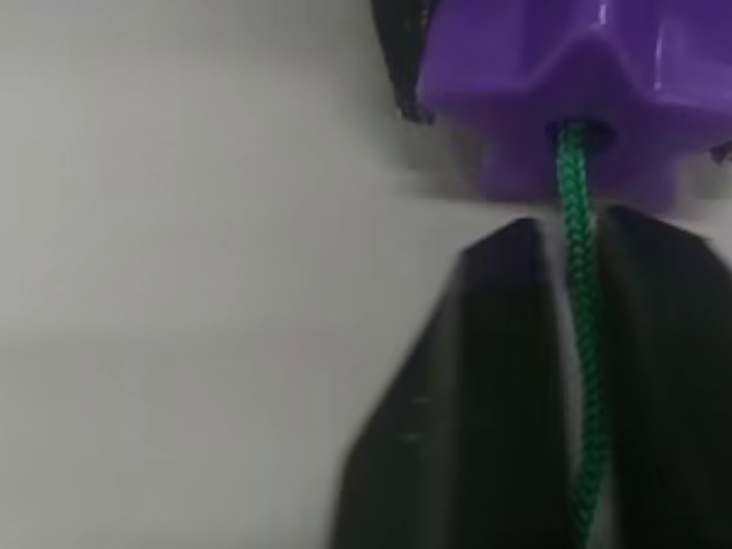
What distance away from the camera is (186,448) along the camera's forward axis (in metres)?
0.097

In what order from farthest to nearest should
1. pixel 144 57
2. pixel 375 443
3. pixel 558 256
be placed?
1. pixel 144 57
2. pixel 558 256
3. pixel 375 443

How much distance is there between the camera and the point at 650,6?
0.086 metres

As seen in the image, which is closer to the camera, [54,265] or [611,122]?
[611,122]

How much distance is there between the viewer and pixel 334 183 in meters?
0.109

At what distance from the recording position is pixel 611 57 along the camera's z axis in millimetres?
81

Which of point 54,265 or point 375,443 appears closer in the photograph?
point 375,443

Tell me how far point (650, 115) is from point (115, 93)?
0.215 ft

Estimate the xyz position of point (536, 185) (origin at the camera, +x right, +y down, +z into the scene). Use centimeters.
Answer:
(1.8, -0.9, 9.9)

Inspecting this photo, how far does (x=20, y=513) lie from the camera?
0.315ft

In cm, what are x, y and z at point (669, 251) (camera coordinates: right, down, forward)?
(2.7, -0.2, 8.3)

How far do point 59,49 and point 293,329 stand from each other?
5.1 centimetres

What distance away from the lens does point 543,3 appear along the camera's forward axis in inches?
3.43

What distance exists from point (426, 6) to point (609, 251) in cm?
3.0

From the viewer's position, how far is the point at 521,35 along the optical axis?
88 mm

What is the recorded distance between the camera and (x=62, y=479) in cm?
9.7

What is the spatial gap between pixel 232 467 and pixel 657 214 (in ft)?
0.167

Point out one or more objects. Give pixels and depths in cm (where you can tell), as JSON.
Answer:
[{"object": "lace", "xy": [582, 309]}, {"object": "small purple plastic block", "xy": [592, 1], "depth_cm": 8.1}]
